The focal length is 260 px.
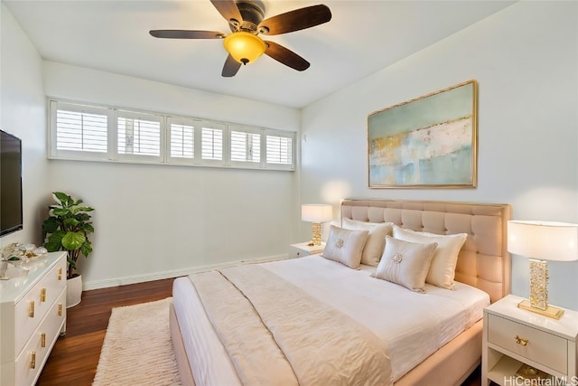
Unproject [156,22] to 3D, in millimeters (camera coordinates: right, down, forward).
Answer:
(-1167, -1505, 2258)

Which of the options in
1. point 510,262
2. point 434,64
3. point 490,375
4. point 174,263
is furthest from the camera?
point 174,263

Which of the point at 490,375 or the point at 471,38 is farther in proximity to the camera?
the point at 471,38

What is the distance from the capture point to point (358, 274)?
7.75 ft

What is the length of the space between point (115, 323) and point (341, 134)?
3492 mm

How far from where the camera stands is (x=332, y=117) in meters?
3.93

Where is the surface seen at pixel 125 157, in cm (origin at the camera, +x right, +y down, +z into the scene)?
(-222, -48, 348)

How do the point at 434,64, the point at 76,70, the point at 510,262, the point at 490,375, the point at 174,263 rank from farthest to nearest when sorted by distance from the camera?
the point at 174,263
the point at 76,70
the point at 434,64
the point at 510,262
the point at 490,375

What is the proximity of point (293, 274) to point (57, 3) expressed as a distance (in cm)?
298

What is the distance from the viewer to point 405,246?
2.15 meters

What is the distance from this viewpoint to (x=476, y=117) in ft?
7.39

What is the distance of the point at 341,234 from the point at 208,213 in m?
2.25

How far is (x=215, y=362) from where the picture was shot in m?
1.17

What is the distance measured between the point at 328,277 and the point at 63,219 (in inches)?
116

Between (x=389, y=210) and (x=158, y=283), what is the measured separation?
3216 mm

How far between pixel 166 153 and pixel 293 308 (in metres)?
3.08

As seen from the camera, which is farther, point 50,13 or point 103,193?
point 103,193

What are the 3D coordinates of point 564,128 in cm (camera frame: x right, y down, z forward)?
(194, -45, 180)

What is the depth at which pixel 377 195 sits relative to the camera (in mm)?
3193

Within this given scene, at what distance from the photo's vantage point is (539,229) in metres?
1.55

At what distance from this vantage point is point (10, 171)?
78.3 inches

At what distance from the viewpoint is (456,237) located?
2146mm

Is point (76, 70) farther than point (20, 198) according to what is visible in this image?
Yes
